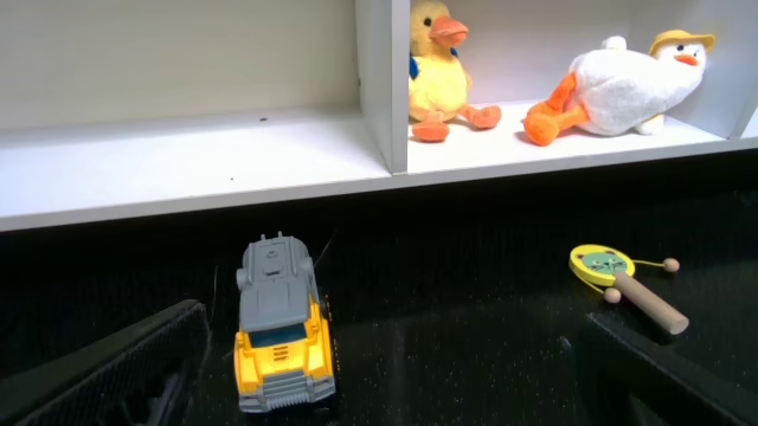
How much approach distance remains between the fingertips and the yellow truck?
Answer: 9.0 centimeters
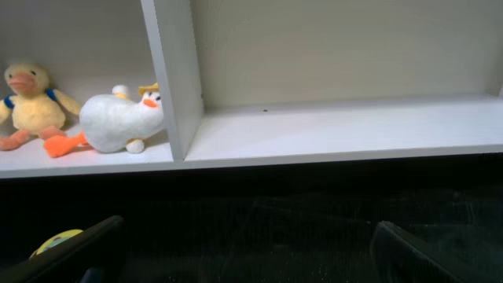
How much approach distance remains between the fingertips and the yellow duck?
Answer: 27.5 centimeters
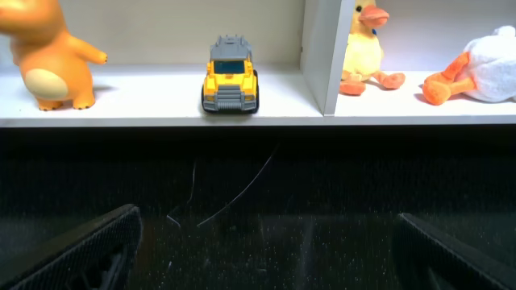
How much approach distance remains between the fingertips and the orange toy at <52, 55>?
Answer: 20.0 centimeters
